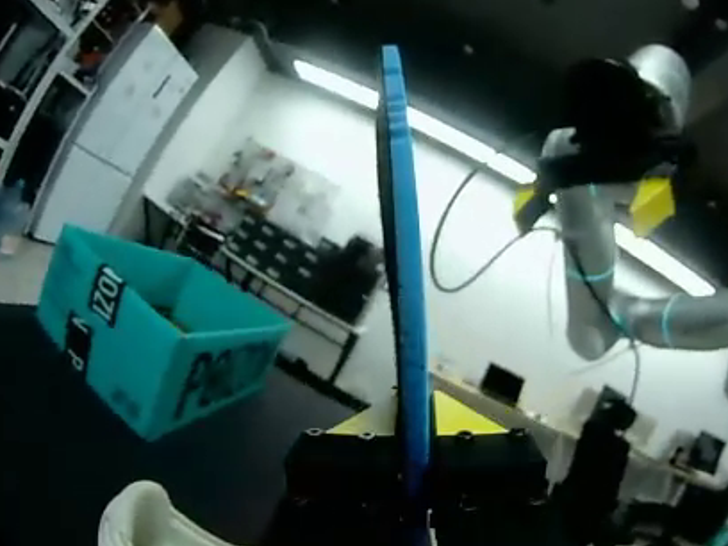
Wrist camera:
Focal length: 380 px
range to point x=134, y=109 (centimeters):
249
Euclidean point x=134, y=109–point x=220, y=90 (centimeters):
98
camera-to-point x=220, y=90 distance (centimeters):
321
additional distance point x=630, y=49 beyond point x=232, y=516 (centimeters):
133
